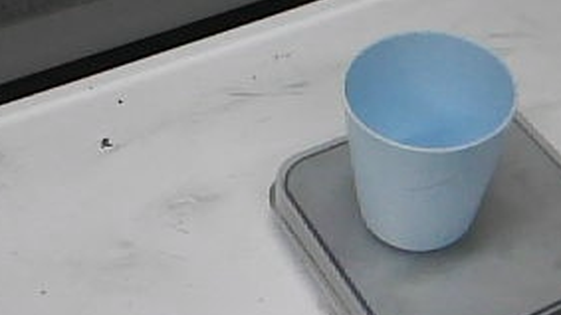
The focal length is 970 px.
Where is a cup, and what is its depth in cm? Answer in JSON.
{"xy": [429, 98], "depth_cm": 45.3}
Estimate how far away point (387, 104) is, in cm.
44.6
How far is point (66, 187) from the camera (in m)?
0.541
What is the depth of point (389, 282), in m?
0.452
